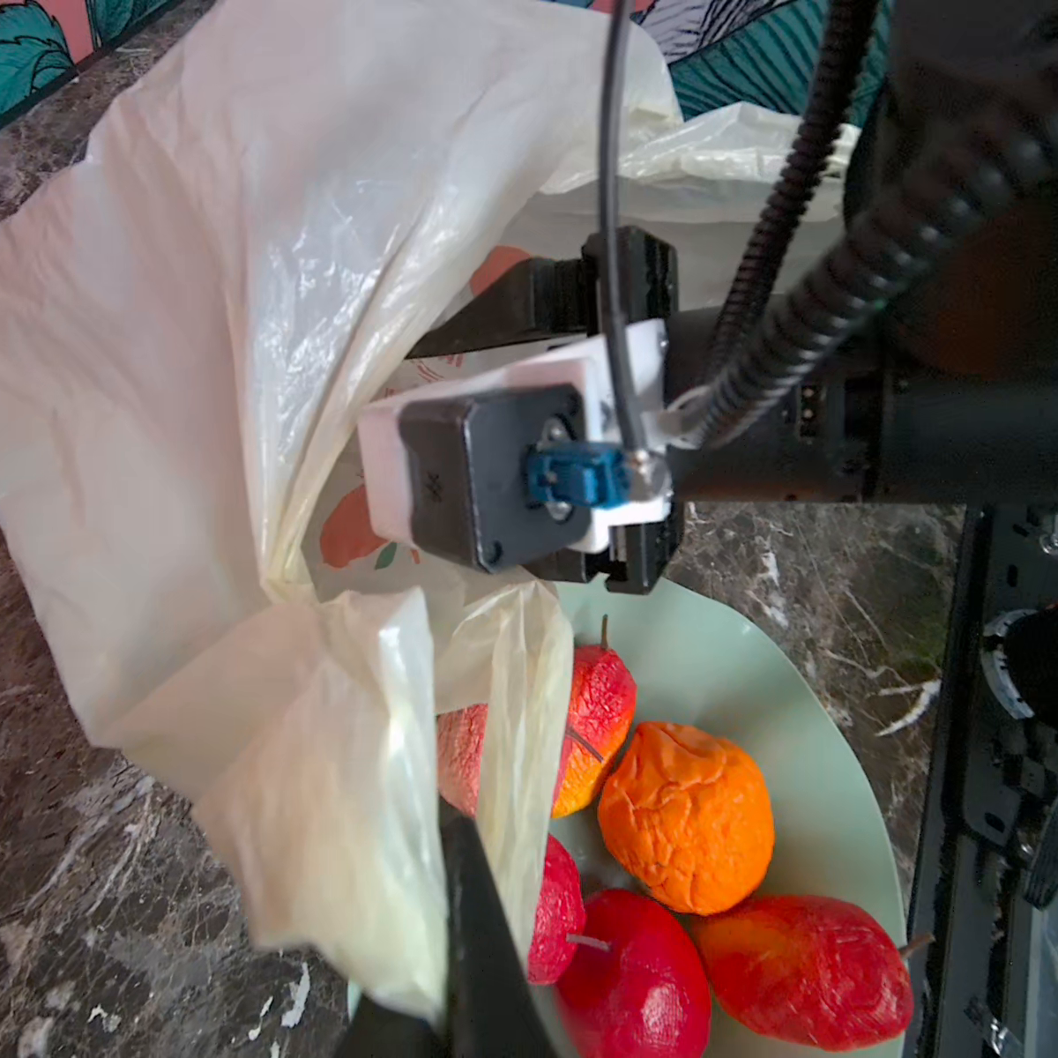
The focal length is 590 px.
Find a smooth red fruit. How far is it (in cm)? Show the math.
Location: (632, 989)
Endpoints: (564, 973), (704, 973)
Apparent span = 704 - 564 = 140 px
Physical span: about 5.2 cm
Depth = focal length * physical span / apparent span = 590 * 5.2 / 140 = 21.9 cm
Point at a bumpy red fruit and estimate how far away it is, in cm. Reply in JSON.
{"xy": [562, 916], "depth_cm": 22.5}
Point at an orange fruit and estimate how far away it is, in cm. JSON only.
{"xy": [685, 802], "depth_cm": 23.6}
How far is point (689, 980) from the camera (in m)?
0.223
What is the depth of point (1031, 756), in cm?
32.0
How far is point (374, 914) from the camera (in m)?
0.067
